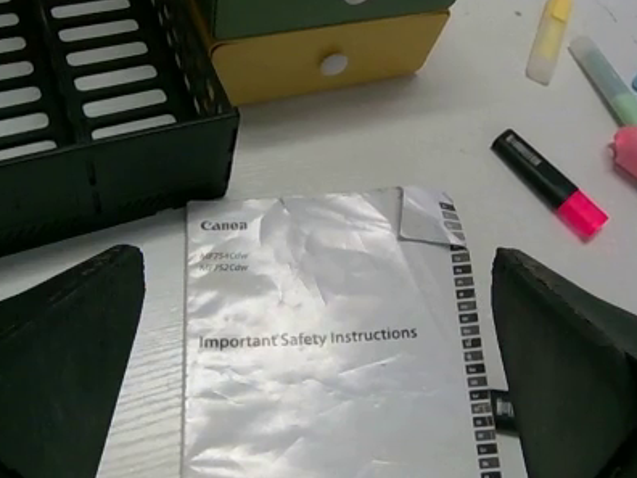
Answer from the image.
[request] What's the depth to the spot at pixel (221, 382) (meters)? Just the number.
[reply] 0.385
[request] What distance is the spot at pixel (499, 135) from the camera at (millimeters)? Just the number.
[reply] 500
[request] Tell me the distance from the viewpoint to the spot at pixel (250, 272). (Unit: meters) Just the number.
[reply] 0.418
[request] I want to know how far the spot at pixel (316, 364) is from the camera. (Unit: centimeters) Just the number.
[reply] 40.1
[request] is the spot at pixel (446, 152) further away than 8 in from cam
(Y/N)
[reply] Y
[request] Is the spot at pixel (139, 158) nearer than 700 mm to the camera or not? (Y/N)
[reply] Y
